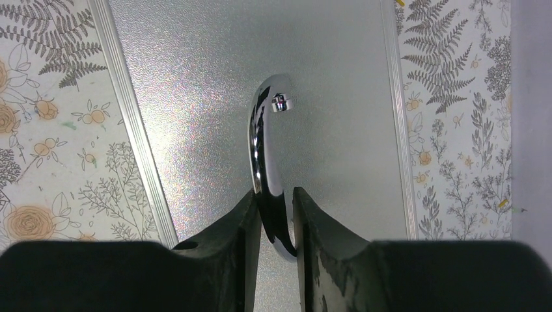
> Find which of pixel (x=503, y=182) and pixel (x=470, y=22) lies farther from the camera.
pixel (x=503, y=182)
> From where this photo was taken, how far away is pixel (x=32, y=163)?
27.4 cm
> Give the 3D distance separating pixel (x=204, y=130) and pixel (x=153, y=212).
10.3 cm
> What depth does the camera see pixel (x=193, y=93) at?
29.1 cm
